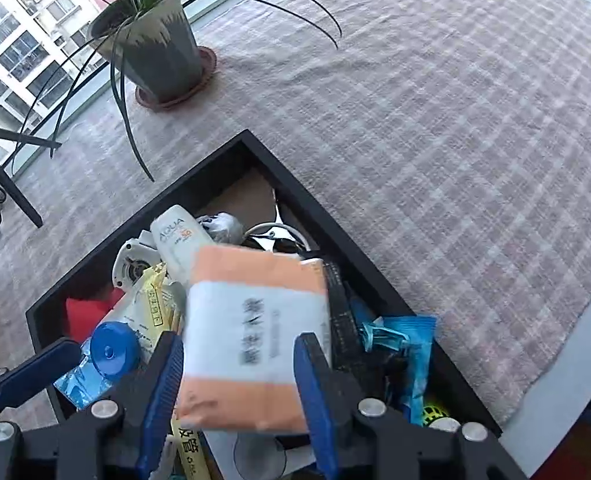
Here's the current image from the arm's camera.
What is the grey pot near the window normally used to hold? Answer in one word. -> Plants
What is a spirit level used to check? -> Whether a surface is level
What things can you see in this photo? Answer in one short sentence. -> A black box full of odds and ends, an orange and white packet, a checked cloth, a potted plant and a window.
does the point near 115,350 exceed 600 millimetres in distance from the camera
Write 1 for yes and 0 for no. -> 0
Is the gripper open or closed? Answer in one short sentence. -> The gripper is open, with its two fingers spread apart.
